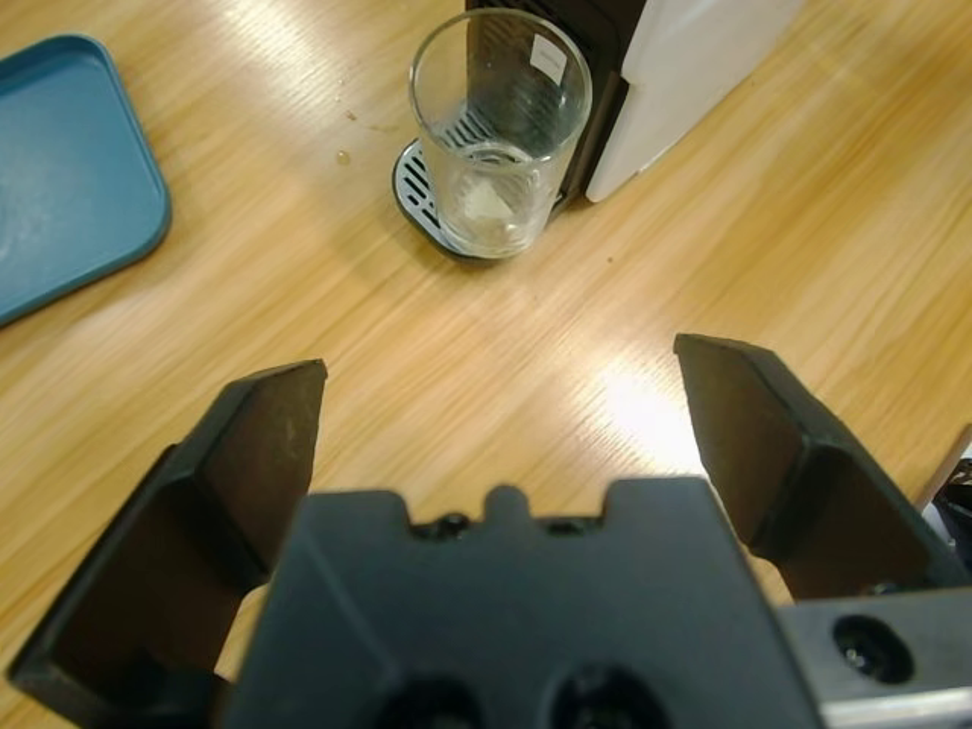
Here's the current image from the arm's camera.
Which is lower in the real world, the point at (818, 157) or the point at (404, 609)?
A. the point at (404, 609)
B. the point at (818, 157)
B.
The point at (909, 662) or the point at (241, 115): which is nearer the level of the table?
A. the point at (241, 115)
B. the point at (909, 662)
A.
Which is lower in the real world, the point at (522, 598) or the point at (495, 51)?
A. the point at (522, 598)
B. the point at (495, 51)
B.
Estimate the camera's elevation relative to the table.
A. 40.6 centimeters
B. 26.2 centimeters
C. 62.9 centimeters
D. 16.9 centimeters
B.
